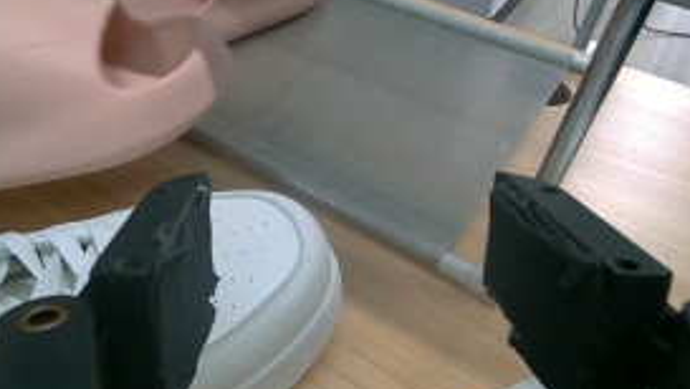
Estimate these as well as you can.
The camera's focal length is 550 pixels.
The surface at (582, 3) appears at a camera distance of 2.07 m.
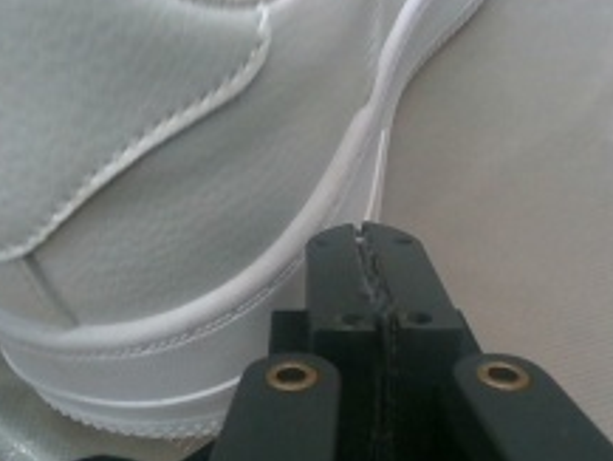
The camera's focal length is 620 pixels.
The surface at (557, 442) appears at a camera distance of 0.06 m.
